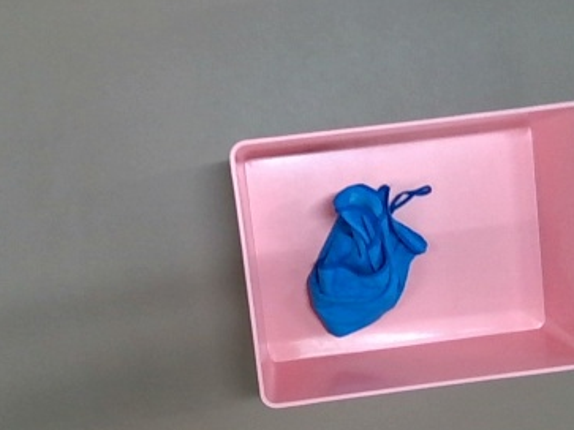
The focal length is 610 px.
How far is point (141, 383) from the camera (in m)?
0.641
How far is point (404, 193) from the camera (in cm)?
62.0
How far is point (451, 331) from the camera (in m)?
0.642
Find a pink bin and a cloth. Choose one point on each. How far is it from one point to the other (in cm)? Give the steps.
Pink bin: pixel (503, 297), depth ≈ 63.9 cm
Cloth: pixel (369, 250), depth ≈ 59.2 cm
Difference across the image ≈ 15.7 cm
Depth difference = 63.9 − 59.2 = 4.7 cm
Total distance = √(difference across the image² + depth difference²) = √(15.7² + 4.7²) = 16.4 cm
